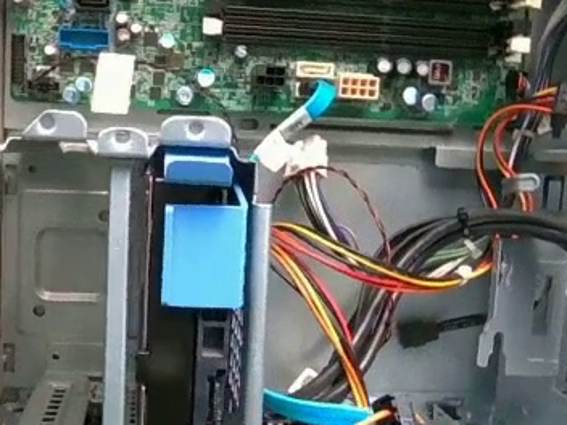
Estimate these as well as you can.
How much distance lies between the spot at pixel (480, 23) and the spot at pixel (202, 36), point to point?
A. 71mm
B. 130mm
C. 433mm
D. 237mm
B

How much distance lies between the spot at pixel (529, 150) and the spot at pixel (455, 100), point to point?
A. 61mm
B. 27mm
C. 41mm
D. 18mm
C

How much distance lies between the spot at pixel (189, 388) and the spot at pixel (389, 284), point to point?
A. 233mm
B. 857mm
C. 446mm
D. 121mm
D

